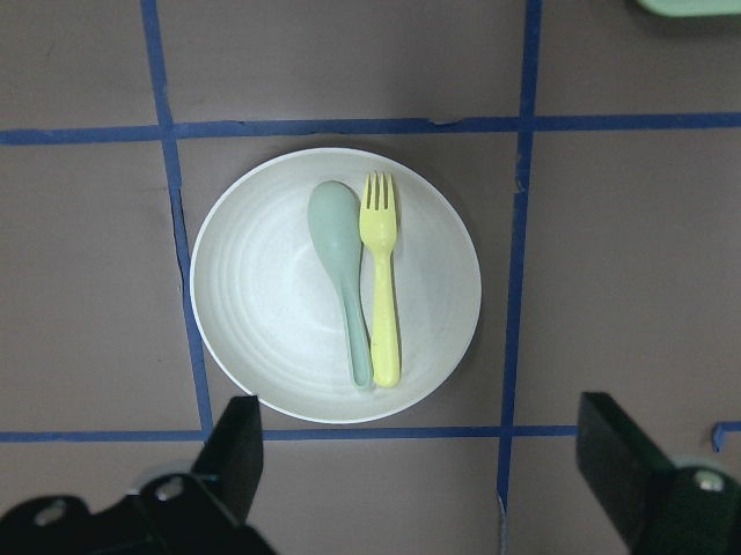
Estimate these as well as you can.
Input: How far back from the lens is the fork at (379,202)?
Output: Its depth is about 35.8 cm.
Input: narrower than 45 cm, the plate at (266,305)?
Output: Yes.
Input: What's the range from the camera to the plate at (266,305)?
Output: Roughly 40.0 cm.
